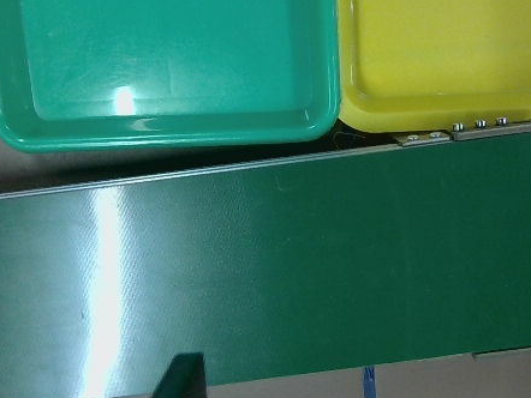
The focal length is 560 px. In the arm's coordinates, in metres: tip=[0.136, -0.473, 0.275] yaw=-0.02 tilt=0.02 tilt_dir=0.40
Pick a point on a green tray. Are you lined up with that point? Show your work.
Green tray: pixel (155, 8)
Spot straight below the gripper: (344, 215)
Gap right in the picture ≈ -0.134 m
Gap up in the picture ≈ 0.146 m
Picture right, in the arm's axes = (cos(yaw), sin(yaw)) = (cos(-0.02), sin(-0.02)) = (1.000, -0.020)
Picture up, in the arm's axes = (-sin(yaw), cos(yaw)) = (0.020, 1.000)
Move = gap right * picture right + gap up * picture up = -0.134 * (1.000, -0.020) + 0.146 * (0.020, 1.000) = (-0.131, 0.149) m
Goal = tip + move = (0.136, -0.473) + (-0.131, 0.149) = (0.005, -0.324) m
Length of the move = sqrt((-0.131)^2 + 0.149^2) = 0.198 m
Lined up (within 0.02 m)? 0.198 >= 0.02, so no
